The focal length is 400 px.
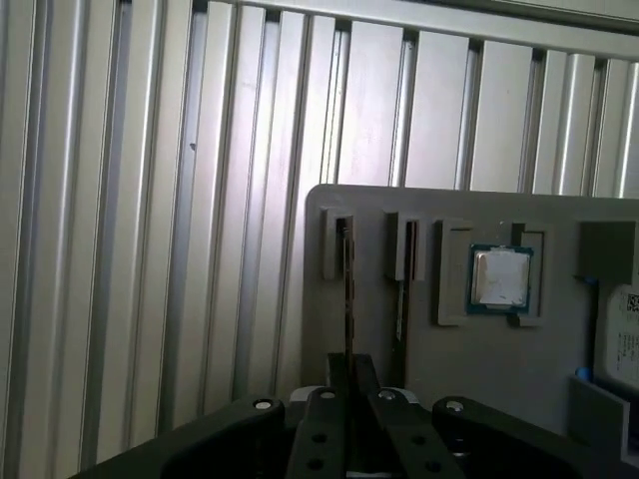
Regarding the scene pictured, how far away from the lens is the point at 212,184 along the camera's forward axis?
218mm

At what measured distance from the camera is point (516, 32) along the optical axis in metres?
0.229

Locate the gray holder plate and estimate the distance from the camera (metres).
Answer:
(520, 379), 0.230 metres

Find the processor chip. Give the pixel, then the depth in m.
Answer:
[499, 277], 0.214 m

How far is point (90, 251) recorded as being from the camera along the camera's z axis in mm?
214

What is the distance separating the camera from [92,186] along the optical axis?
213 millimetres

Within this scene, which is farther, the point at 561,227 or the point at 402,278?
the point at 561,227

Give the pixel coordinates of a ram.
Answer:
(349,290)

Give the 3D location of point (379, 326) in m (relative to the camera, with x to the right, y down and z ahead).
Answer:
(0.033, 0.046, 0.221)

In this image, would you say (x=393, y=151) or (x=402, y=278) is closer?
(x=402, y=278)

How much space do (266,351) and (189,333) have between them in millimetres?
44

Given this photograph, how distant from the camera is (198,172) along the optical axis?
217 mm

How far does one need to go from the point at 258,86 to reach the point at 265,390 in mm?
172

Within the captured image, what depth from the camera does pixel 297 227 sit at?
0.222 m

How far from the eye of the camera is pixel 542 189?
23.4cm

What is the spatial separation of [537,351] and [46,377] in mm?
280

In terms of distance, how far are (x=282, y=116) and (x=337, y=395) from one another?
15.8cm

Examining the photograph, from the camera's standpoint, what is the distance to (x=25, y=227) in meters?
0.211

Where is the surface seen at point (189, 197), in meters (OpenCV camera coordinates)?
(-0.073, -0.026, 0.218)

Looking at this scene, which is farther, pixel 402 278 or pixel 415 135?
pixel 415 135
